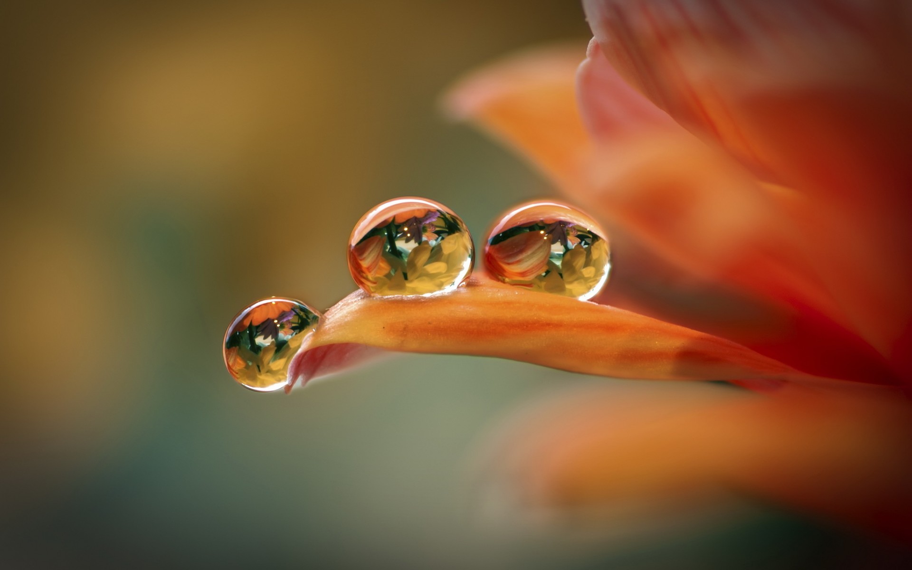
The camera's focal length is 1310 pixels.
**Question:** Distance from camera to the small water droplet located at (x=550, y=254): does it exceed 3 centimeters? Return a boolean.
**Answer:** True

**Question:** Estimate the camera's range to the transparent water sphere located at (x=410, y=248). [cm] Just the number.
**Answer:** 4.1

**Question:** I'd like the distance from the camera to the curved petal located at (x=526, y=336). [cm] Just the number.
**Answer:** 3.9

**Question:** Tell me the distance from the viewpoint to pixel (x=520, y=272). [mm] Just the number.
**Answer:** 43

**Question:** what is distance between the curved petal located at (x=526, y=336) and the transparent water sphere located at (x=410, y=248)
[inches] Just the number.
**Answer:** 0.2

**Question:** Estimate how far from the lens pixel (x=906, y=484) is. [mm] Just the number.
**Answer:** 43

